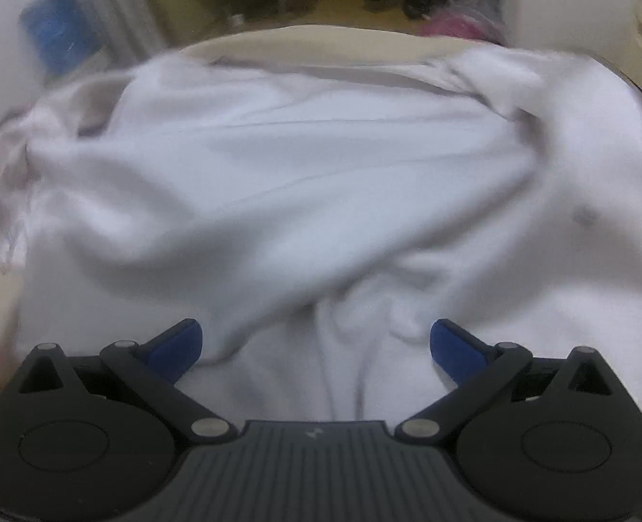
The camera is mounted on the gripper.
how much deeper in the frame is the spot at (x=54, y=376) than the spot at (x=157, y=460) ~24mm.
how much deeper in the frame is the spot at (x=401, y=366) than the spot at (x=186, y=344) ~69mm.
how much deeper in the frame is the spot at (x=383, y=374) than the spot at (x=473, y=356) ~87mm.
Depth reading at the spot at (x=199, y=414)? ~61mm.
For the log: distance between the spot at (x=401, y=366) and the spot at (x=383, y=374)? ~10mm.
